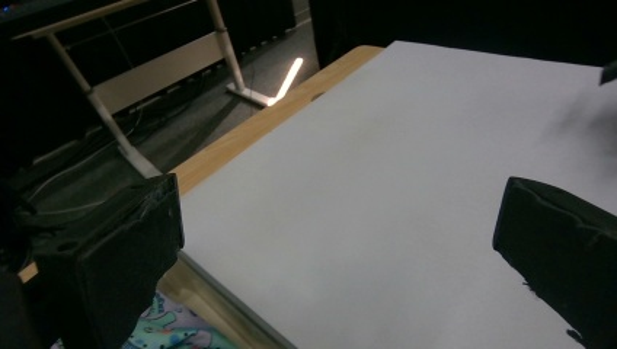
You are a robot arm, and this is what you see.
Query: What is the distance between the camera and the spot at (x=28, y=167)? I need it in millimetres. Roughly is fine. Write numbers in words.
Result: one thousand seven hundred seven millimetres
Query: Estimate the camera's range to the spot at (x=335, y=175). I need it in millimetres. Roughly is fine. Write numbers in words.
Result: four hundred twenty-six millimetres
Query: Compute the depth of the spot at (x=434, y=31) in camera coordinates. I need it in millimetres. Roughly is fine. Write numbers in words.
Result: one thousand forty-eight millimetres
Query: Is it the spot at (x=202, y=124) or the spot at (x=217, y=143) that's farther from the camera?
Result: the spot at (x=202, y=124)
Query: which is deeper the spot at (x=432, y=26) or the spot at (x=217, y=256)
Result: the spot at (x=432, y=26)
Query: What is the true 3D distance from the spot at (x=202, y=124) to the spot at (x=217, y=143)? I need it in millimetres. Roughly is fine. Write numbers in words.
Result: one thousand three hundred seventy-three millimetres
Query: Estimate the true distance between the spot at (x=432, y=26) and the spot at (x=434, y=31). I need it in millimetres. Roughly is fine. Write numbers in words.
Result: fifteen millimetres
